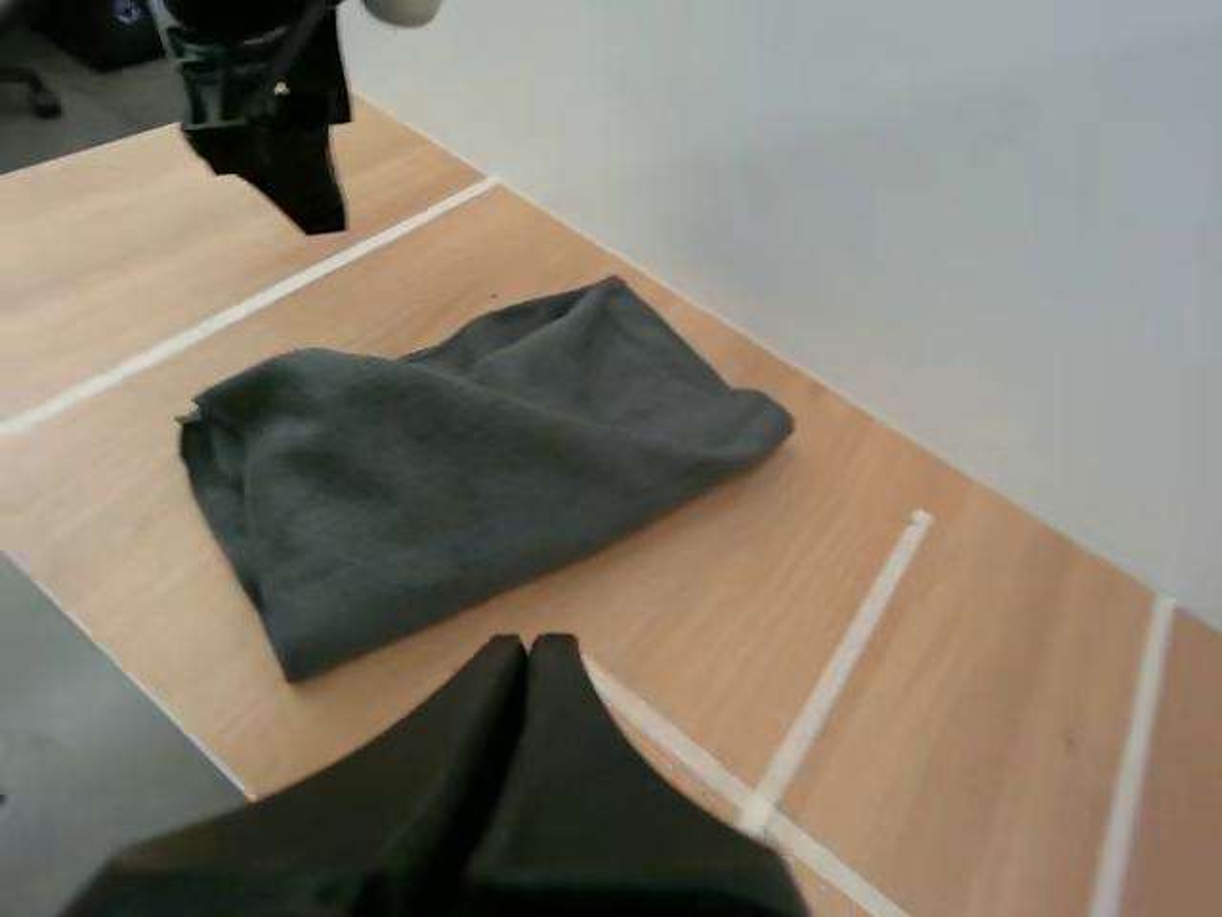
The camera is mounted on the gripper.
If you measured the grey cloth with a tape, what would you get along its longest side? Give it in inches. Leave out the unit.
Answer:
13.6
